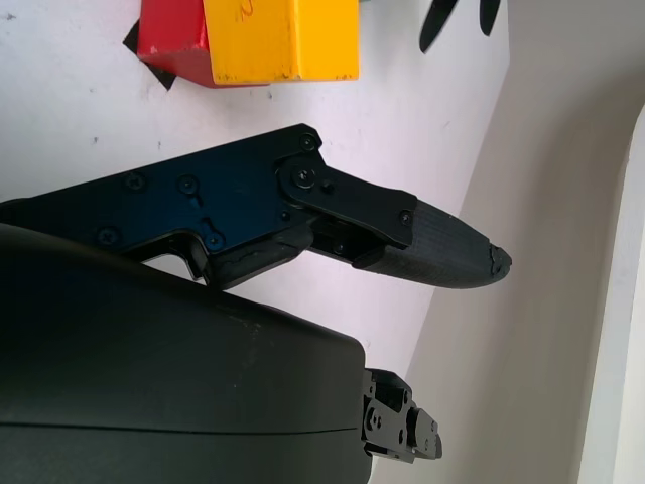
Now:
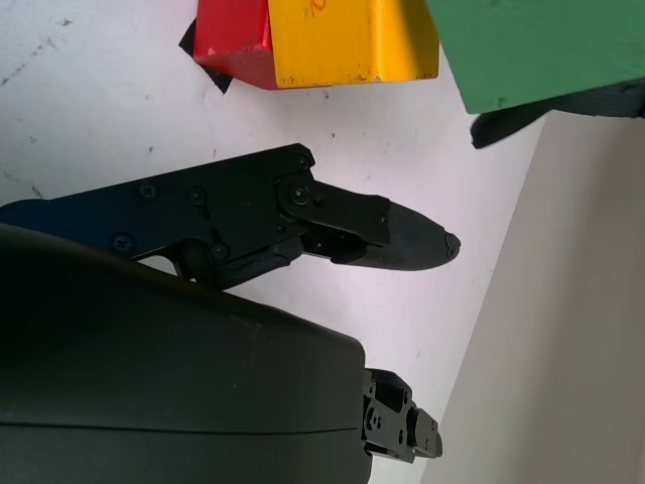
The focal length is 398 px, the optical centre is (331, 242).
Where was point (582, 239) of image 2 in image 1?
[523, 235]
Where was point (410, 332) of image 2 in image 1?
[360, 322]
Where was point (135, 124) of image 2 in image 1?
[80, 115]
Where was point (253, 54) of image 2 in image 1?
[192, 54]
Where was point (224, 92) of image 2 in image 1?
[168, 88]
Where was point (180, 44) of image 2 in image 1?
[124, 42]
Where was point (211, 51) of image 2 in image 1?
[153, 50]
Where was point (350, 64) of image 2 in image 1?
[275, 63]
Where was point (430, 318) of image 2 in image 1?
[380, 309]
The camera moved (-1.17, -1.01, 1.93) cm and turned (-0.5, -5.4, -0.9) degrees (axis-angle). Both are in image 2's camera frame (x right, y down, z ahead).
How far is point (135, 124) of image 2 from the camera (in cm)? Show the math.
Match in image 1: (80, 115)
Lens distortion: small
Without the rotation = (80, 115) rotated by (0.5, 5.4, 0.9) degrees = (131, 114)
Shift in y = 114 - 124 = -10 px
Pixels from centre = 114 - 242 = -128 px
Depth = (focal length × move down - pixels from centre × move ahead) / shift = (398 × (-1.01) - (-128) × 1.93) / (-10) = (-401.98 - (-247.04)) / (-10) = -154.94 / (-10) = 15.5 cm
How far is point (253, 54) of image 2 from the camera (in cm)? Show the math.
Match in image 1: (192, 54)
Lens distortion: small
Without the rotation = (192, 54) rotated by (0.5, 5.4, 0.9) degrees = (235, 53)
Shift in x = 235 - 253 = -18 px
Pixels from centre = 235 - 331 = -96 px
Depth = (focal length × move right - pixels from centre × move ahead) / shift = (398 × (-1.17) - (-96) × 1.93) / (-18) = (-465.66 - (-185.28)) / (-18) = -280.38 / (-18) = 15.6 cm
